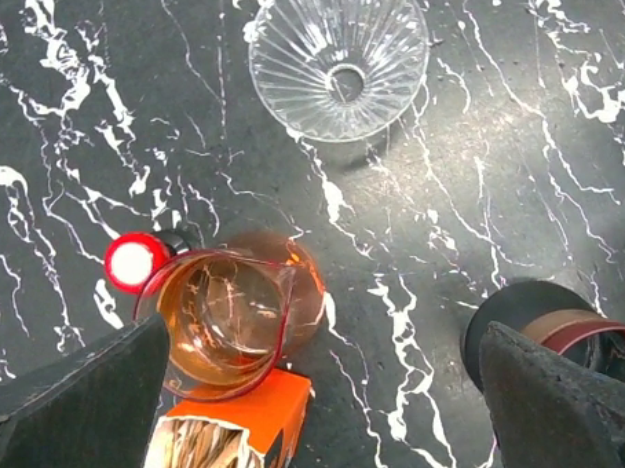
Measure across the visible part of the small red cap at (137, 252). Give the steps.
Actual size ≈ 3.6 cm
Edge pixels: (112, 283), (153, 235)
Apparent size = sqrt((153 - 112)^2 + (283 - 235)^2) = 63 px
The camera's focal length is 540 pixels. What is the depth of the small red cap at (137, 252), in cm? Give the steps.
Distance from the camera = focal length * actual size / apparent size = 540 * 3.6 / 63 = 30.9 cm
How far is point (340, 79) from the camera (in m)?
0.365
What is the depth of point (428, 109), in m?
0.362
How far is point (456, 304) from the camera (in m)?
0.368
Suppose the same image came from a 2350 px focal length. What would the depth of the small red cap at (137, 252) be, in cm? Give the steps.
Distance from the camera = focal length * actual size / apparent size = 2350 * 3.6 / 63 = 134.3 cm
